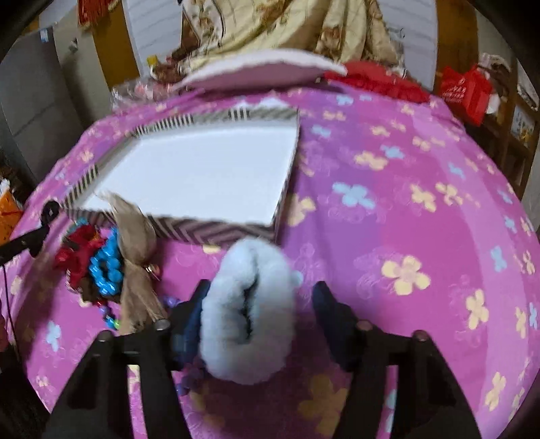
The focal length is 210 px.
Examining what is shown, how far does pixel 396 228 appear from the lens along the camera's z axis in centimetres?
15.9

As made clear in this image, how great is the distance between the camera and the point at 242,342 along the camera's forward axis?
0.284 feet

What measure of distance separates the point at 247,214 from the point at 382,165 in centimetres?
18.2

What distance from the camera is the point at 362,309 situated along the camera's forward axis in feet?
0.402

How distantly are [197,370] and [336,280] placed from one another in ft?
0.379

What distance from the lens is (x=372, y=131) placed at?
11.00 inches

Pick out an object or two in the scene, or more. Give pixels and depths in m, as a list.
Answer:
- white fluffy scrunchie [246, 310]: 0.101 m

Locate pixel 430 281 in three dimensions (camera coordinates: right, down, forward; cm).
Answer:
(13.9, 4.1, 12.3)

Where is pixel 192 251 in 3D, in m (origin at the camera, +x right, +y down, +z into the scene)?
(-0.058, 0.017, 0.171)

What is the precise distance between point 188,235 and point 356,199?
0.158m

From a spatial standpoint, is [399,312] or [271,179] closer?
[399,312]

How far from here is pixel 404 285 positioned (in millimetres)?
127

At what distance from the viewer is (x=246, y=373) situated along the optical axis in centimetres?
7.9

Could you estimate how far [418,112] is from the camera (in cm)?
34.2

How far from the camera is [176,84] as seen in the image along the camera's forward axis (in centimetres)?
70.0

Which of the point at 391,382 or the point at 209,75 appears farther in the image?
the point at 209,75

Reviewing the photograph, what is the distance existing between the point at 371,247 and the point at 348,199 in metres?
0.057

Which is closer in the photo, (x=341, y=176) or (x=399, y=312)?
(x=399, y=312)
